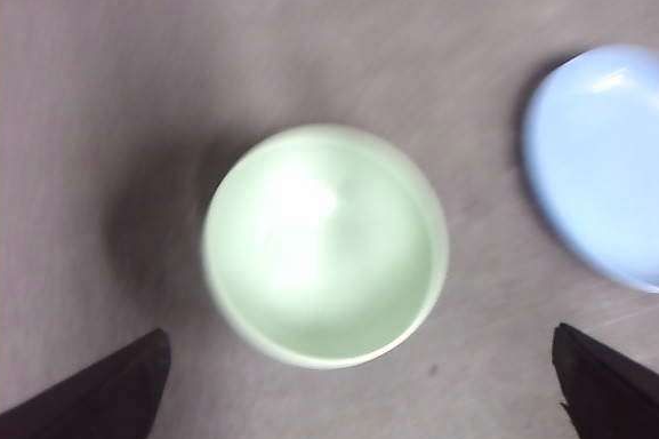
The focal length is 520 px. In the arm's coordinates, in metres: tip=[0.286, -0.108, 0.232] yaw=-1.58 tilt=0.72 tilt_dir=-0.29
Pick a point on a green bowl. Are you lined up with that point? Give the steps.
Green bowl: at (326, 244)
Where the gripper would land, going straight down: (285, 374)
Offset right in the image ≈ 0.022 m
Offset up in the image ≈ 0.082 m
Image right, in the arm's axes = (cos(yaw), sin(yaw)) = (cos(-1.58), sin(-1.58)) = (-0.009, -1.000)
Image up, in the arm's axes = (-sin(yaw), cos(yaw)) = (1.000, -0.009)
Move = offset right * image right + offset up * image up = 0.022 * (-0.009, -1.000) + 0.082 * (1.000, -0.009) = (0.082, -0.023) m
Goal = tip + move = (0.286, -0.108) + (0.082, -0.023) = (0.368, -0.131) m
Length of the move = sqrt(0.082^2 + (-0.023)^2) = 0.085 m
Lined up (within 0.02 m)? 0.085 >= 0.02, so no
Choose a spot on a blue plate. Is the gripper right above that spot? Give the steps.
Blue plate: at (623, 135)
Where the gripper would land, going straight down: (285, 374)
Offset right in the image ≈ 0.267 m
Offset up in the image ≈ 0.189 m
Image right, in the arm's axes = (cos(yaw), sin(yaw)) = (cos(-1.58), sin(-1.58)) = (-0.009, -1.000)
Image up, in the arm's axes = (-sin(yaw), cos(yaw)) = (1.000, -0.009)
Move = offset right * image right + offset up * image up = 0.267 * (-0.009, -1.000) + 0.189 * (1.000, -0.009) = (0.187, -0.269) m
Goal = tip + move = (0.286, -0.108) + (0.187, -0.269) = (0.473, -0.377) m
Length of the move = sqrt(0.187^2 + (-0.269)^2) = 0.328 m
Lined up (within 0.02 m)? 0.328 >= 0.02, so no
